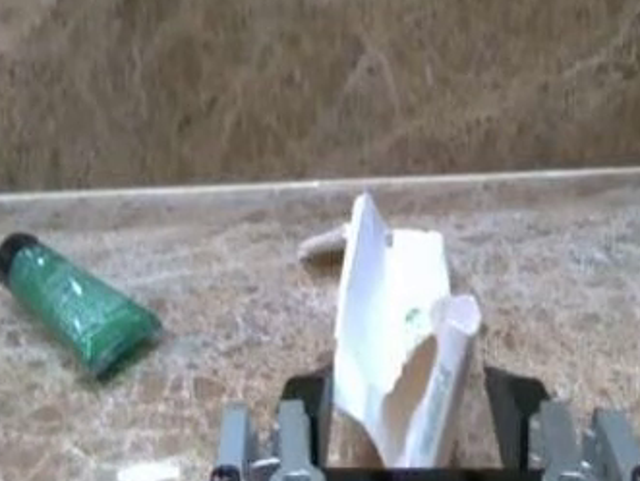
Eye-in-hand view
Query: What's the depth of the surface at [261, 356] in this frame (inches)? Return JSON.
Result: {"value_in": 11.9}
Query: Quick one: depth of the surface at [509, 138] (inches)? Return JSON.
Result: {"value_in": 17.0}
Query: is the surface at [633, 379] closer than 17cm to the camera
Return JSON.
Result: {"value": false}
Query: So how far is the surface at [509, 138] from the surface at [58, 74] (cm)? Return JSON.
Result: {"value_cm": 30.6}
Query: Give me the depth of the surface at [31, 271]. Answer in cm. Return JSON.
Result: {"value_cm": 33.2}
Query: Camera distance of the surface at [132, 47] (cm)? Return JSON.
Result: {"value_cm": 42.1}
